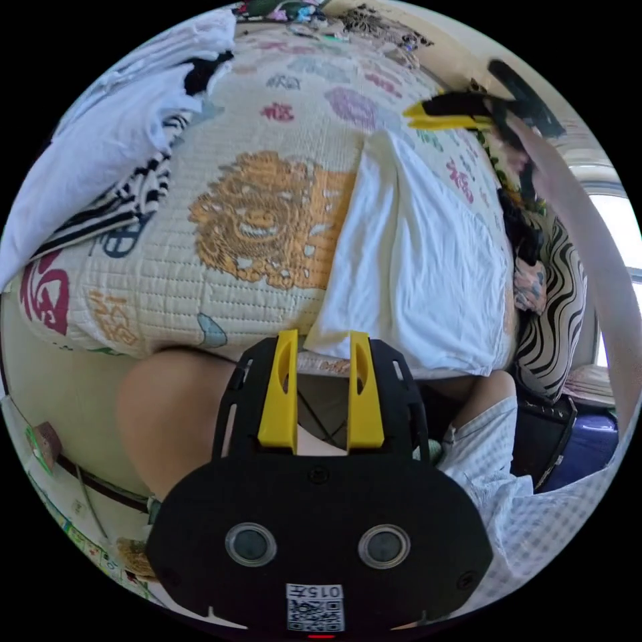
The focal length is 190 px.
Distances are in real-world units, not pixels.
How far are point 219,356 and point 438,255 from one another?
1.448ft

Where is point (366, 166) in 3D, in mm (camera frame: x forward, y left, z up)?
(247, -73, 277)

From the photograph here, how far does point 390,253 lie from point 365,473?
0.958 ft

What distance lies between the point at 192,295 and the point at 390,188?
34.5 centimetres

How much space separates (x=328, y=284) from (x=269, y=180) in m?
0.168

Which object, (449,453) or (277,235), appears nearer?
(277,235)

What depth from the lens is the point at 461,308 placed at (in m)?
0.378

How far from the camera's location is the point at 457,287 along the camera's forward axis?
14.59 inches

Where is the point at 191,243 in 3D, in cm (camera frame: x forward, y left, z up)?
(16.6, 14.7, 9.4)

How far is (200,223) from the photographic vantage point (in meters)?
0.170

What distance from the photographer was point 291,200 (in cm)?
21.3

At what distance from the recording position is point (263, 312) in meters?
0.207

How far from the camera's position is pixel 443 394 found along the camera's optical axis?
739 millimetres

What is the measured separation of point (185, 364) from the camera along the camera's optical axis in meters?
0.178

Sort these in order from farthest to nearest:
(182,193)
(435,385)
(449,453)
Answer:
(435,385), (449,453), (182,193)

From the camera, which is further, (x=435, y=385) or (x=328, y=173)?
(x=435, y=385)

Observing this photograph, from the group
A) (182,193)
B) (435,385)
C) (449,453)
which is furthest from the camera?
(435,385)

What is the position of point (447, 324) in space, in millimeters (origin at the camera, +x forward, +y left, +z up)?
(355, -268, 8)

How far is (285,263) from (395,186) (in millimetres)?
257

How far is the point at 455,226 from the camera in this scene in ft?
1.187

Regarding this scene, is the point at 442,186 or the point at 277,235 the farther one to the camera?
the point at 442,186

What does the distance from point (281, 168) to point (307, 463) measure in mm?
320

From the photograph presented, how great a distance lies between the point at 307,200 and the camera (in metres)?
0.222
